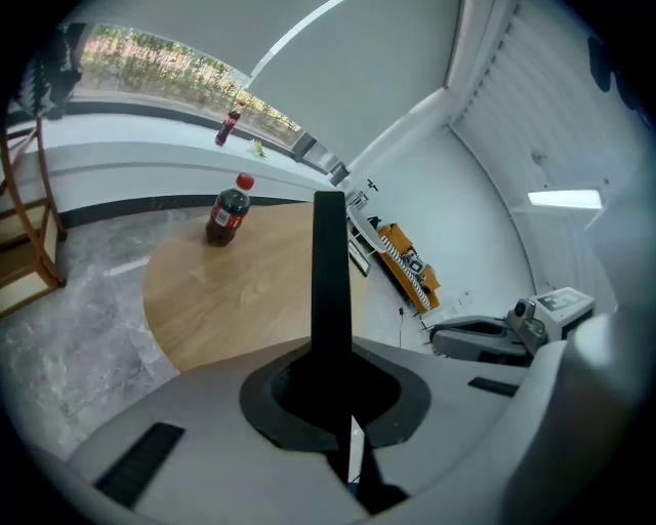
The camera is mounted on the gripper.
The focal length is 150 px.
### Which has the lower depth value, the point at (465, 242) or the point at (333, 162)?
the point at (333, 162)

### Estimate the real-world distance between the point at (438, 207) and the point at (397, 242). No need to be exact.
1.1 m

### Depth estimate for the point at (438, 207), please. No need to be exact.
2.6 m

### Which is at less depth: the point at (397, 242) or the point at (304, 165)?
the point at (304, 165)

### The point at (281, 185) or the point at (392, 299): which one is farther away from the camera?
the point at (392, 299)

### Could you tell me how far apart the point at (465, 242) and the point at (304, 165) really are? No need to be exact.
3.4 m

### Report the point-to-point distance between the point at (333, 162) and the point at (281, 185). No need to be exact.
1.4 m

